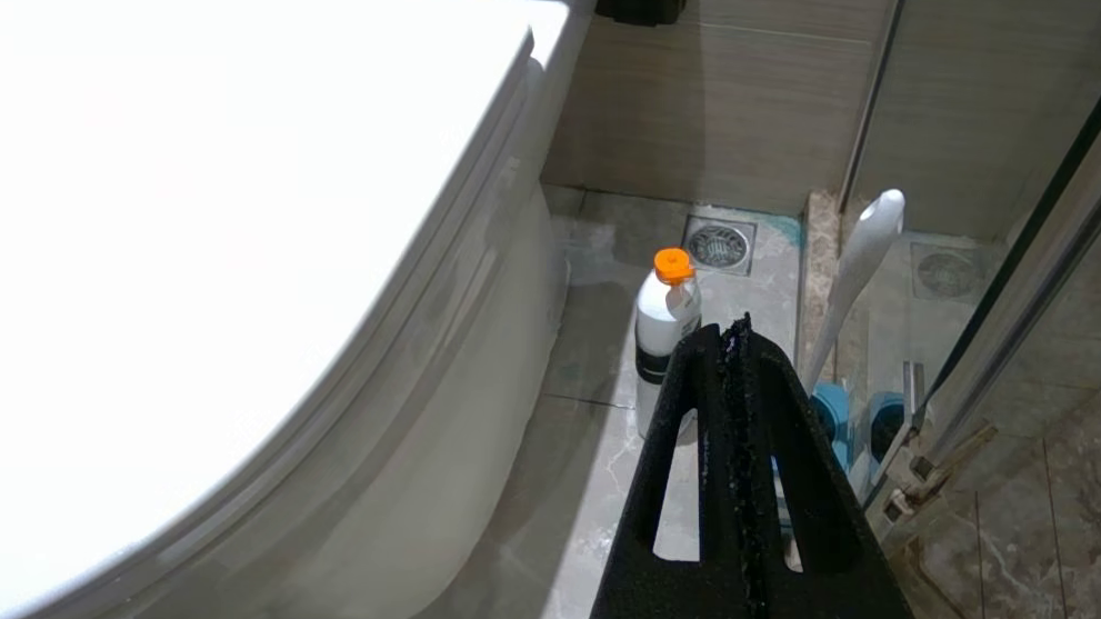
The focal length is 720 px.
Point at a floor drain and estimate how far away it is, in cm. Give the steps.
Pixel: (714, 238)
Edges: (685, 240), (749, 249)
Apparent size = sqrt((749 - 685)^2 + (249 - 240)^2) = 65 px
Actual size ≈ 8.9 cm
Depth = focal length * actual size / apparent size = 720 * 8.9 / 65 = 98.6 cm
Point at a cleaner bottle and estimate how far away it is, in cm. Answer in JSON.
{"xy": [670, 299], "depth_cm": 63.5}
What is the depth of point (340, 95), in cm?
46.3
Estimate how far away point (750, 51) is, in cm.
82.9
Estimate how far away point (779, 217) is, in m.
1.018
